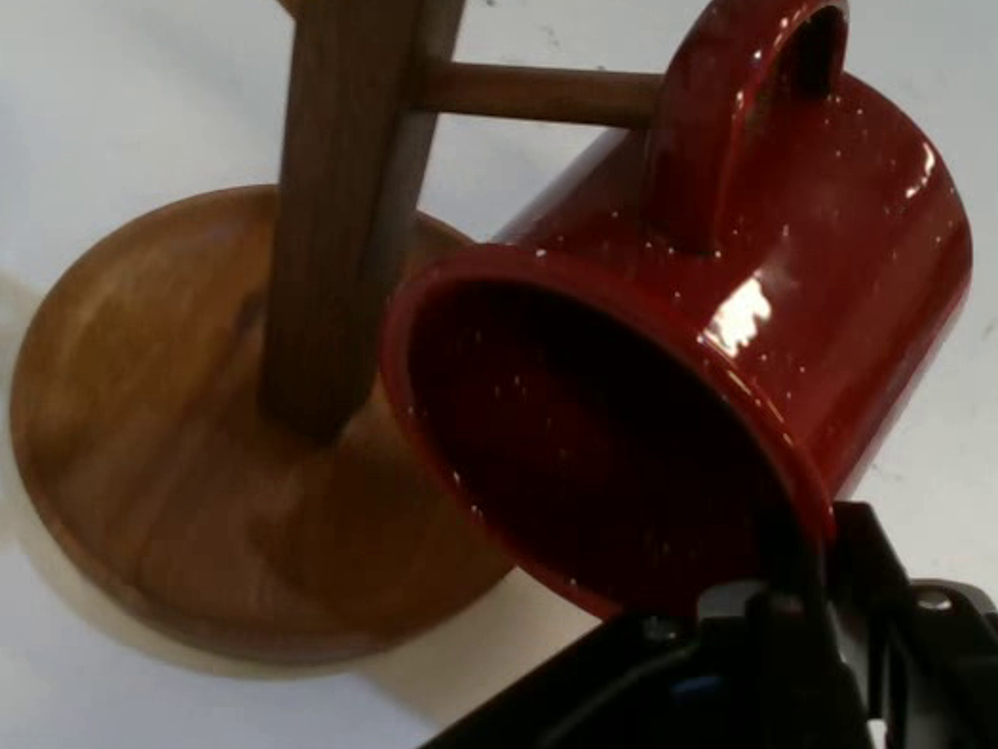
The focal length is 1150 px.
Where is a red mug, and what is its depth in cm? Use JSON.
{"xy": [681, 345], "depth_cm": 15.9}
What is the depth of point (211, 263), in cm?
31.9
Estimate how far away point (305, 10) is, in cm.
19.5
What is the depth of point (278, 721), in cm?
27.6
